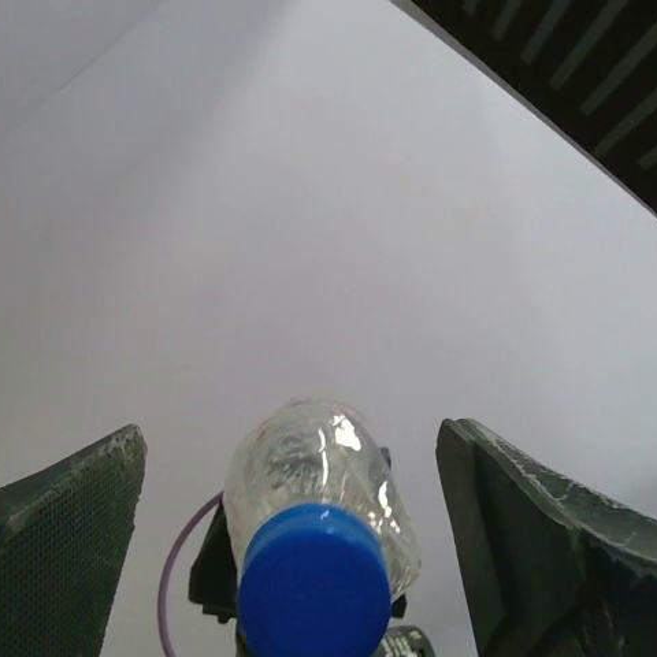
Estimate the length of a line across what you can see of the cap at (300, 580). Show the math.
Actual span ≈ 2.8 cm
Edge pixels: (241, 580), (388, 580)
Apparent span = 388 - 241 = 147 px
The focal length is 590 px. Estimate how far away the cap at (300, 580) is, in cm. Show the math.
Distance from the camera = focal length · actual span / apparent span = 590 · 2.8 / 147 = 11.2 cm
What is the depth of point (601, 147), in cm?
248.4
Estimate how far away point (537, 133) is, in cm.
79.4
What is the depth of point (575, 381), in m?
0.730
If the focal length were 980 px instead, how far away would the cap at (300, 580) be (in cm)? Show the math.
Distance from the camera = focal length · actual span / apparent span = 980 · 2.8 / 147 = 18.7 cm
